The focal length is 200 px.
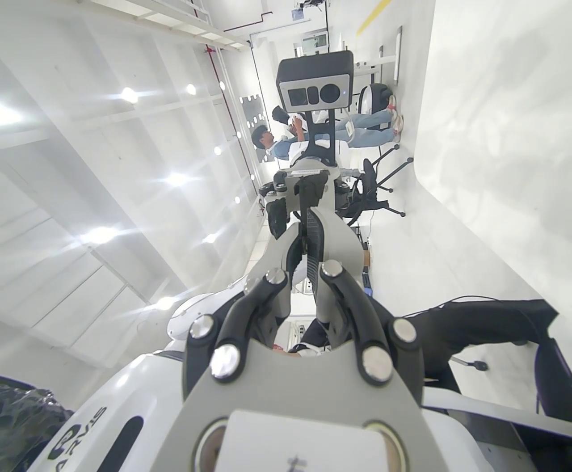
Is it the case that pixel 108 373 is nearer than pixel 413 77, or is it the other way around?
pixel 413 77

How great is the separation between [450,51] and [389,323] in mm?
355

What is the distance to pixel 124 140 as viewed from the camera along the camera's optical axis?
310.0 cm

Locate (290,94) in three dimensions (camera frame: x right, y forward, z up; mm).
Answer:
(-11, 180, 114)

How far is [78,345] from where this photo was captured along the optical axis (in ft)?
8.343

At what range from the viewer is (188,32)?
14.644 ft

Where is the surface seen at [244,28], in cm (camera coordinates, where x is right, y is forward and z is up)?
(-148.3, 501.4, 484.4)

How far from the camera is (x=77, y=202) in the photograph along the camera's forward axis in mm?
2671

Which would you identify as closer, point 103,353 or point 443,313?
point 443,313

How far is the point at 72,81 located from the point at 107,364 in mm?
3889

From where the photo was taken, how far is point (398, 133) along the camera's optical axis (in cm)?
228.6

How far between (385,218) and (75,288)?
4.319 metres

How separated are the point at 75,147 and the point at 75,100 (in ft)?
2.254

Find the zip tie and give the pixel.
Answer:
(306, 215)

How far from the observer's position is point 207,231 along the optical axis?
4.419 metres

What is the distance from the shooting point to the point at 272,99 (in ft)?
18.677

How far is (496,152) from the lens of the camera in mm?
200

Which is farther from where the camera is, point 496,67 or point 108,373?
point 108,373
